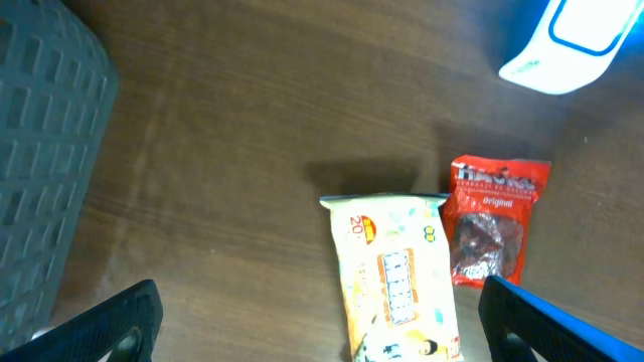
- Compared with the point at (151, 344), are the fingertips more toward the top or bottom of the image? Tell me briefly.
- The fingertips are nearer the top of the image than the point at (151, 344).
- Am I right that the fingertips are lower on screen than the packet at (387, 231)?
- Yes.
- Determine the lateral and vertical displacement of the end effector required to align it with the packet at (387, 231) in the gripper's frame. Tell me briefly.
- It's 6.8 cm to the right and 12.5 cm down.
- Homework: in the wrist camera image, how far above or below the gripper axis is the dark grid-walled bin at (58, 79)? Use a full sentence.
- In end-effector coordinates, the vertical delta from the gripper's pointing axis to the dark grid-walled bin at (58, 79) is 3.5 cm up.
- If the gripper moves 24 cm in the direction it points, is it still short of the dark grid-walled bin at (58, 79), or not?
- No
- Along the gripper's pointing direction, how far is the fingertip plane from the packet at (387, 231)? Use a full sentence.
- The approach depth from the fingertips to the packet at (387, 231) is about 21.3 cm.
